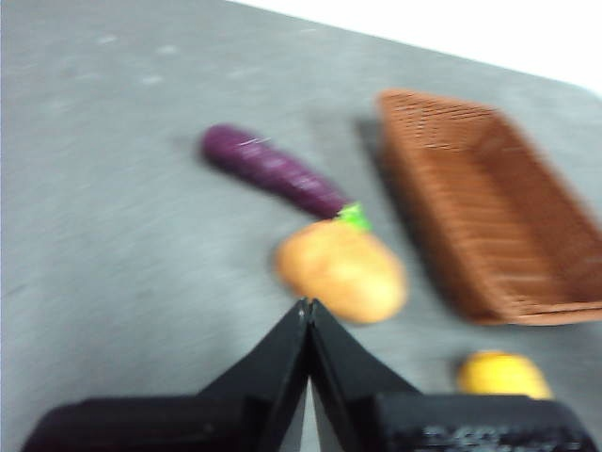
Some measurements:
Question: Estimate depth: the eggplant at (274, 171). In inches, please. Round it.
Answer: approximately 15in

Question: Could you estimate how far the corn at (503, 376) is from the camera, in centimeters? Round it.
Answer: approximately 29cm

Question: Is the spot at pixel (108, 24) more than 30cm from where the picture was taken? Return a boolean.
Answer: true

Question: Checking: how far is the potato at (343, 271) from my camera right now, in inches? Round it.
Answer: approximately 11in

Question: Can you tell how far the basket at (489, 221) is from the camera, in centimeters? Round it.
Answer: approximately 47cm

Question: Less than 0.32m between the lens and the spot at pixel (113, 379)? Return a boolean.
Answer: true

